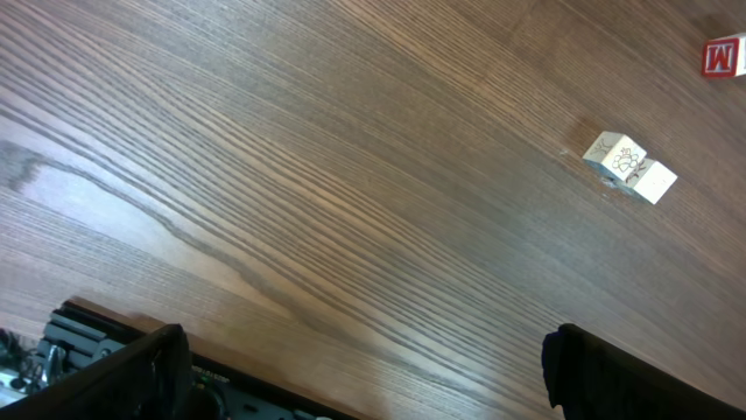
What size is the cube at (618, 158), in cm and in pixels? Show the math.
Real span ~ 4.0 cm
Edge pixels: (596, 141), (634, 170)
Span in the image = sqrt((634 - 596)**2 + (170 - 141)**2) = 48 px
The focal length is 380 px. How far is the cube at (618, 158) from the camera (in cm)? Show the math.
Depth = focal length * real span / span in the image = 380 * 4.0 / 48 = 31.7 cm
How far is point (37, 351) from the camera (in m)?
0.344
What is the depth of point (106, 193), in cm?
32.8
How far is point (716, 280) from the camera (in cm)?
40.5
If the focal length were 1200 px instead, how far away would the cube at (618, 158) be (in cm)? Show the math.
Depth = focal length * real span / span in the image = 1200 * 4.0 / 48 = 100.0 cm
